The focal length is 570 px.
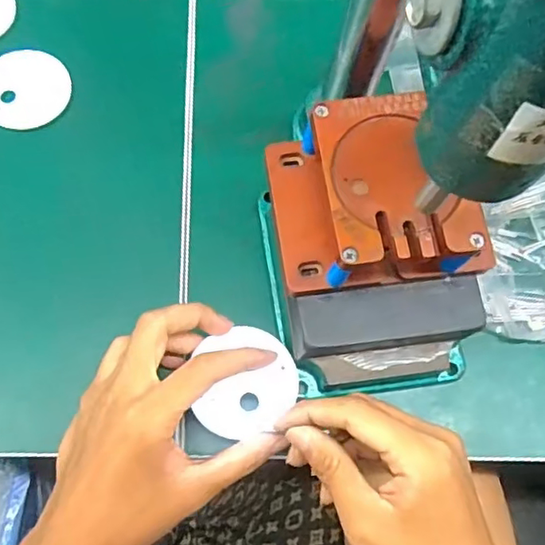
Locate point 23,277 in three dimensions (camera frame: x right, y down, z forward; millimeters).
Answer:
(-165, 3, 368)

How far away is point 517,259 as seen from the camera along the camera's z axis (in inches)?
15.26

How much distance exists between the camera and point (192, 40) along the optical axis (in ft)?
1.382

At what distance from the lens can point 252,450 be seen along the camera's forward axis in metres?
0.305

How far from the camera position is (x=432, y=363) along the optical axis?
0.331 metres

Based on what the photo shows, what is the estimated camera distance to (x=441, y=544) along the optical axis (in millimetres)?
263

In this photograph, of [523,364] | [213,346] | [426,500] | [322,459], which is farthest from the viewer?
[523,364]

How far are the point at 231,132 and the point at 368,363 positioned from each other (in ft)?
0.611

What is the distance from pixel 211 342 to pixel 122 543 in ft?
0.378

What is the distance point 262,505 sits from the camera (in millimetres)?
497

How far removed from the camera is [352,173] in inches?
11.11

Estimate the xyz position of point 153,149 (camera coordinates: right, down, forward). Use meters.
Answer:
(-0.083, -0.085, 0.396)

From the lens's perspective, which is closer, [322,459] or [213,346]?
[322,459]

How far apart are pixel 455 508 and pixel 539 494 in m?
0.839

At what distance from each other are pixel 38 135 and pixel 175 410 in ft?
0.739

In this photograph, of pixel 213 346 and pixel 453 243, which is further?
pixel 213 346

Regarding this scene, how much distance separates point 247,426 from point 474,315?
5.35 inches

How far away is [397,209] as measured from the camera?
27.8 cm

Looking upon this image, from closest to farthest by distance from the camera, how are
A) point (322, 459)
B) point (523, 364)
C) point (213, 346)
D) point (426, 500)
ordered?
point (426, 500) → point (322, 459) → point (213, 346) → point (523, 364)

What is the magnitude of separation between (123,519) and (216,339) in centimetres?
10.7

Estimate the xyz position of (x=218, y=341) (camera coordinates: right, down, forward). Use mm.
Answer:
(-31, 40, 324)

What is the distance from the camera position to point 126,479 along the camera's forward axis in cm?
27.3

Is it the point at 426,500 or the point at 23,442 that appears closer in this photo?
the point at 426,500
